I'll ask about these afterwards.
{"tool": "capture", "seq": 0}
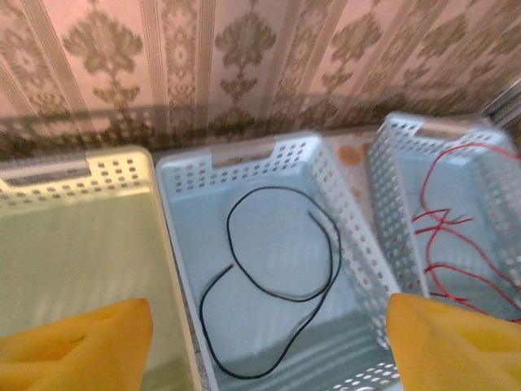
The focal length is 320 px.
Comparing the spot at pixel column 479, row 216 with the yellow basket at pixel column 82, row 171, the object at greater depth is the spot at pixel column 479, row 216.
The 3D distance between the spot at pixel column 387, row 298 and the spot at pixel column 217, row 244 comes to 8 inches.
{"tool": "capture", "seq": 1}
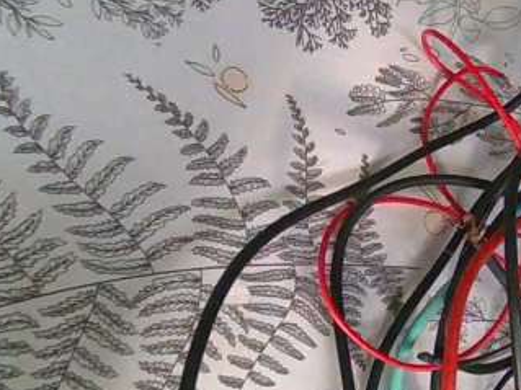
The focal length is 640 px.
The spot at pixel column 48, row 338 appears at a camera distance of 6 inches.
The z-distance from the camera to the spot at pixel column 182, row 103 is 7 inches.
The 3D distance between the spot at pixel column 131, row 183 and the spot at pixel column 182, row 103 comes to 1 inch.
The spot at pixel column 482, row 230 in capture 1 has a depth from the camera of 7 inches.
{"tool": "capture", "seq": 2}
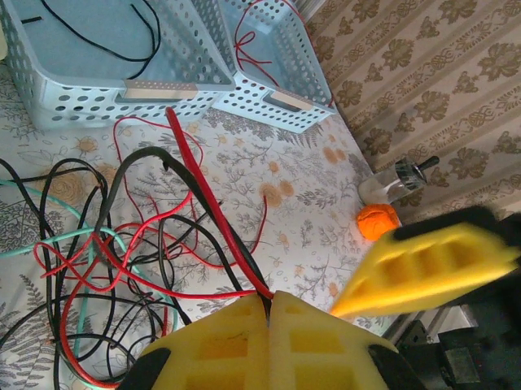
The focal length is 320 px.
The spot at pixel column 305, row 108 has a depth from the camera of 19 inches.
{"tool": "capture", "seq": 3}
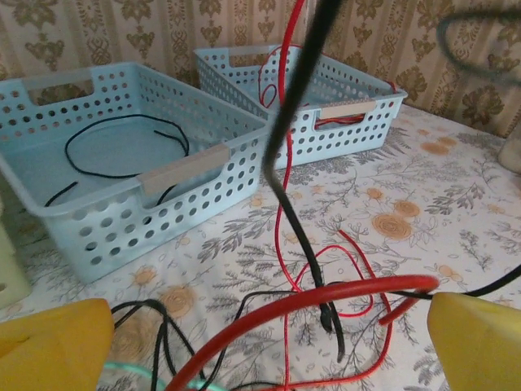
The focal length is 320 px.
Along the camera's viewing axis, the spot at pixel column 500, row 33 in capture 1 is 9 inches out.
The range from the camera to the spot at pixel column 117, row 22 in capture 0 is 11 inches.
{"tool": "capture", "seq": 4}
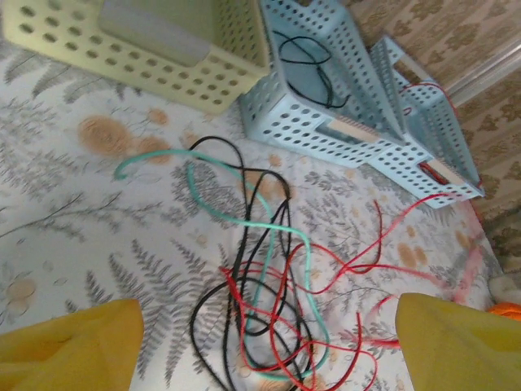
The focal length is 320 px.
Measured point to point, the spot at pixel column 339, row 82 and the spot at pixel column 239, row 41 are 9 inches apart.
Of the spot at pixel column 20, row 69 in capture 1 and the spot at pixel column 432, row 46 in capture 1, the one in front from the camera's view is the spot at pixel column 20, row 69 in capture 1.
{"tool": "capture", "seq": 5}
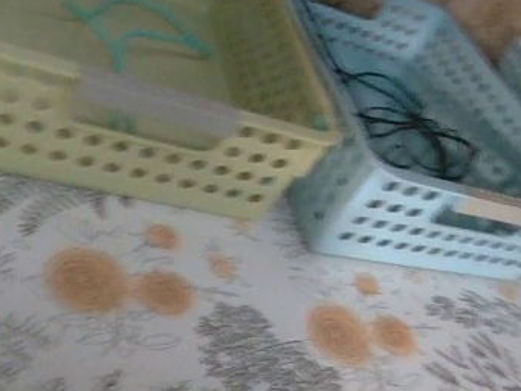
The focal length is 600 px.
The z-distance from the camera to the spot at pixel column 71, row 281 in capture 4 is 8 inches.
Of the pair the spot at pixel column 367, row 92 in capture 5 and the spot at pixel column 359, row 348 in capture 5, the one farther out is the spot at pixel column 367, row 92 in capture 5.
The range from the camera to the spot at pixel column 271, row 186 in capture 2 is 18 inches.
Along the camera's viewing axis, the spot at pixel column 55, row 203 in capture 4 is 8 inches out.
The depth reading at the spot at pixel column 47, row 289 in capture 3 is 10 inches.
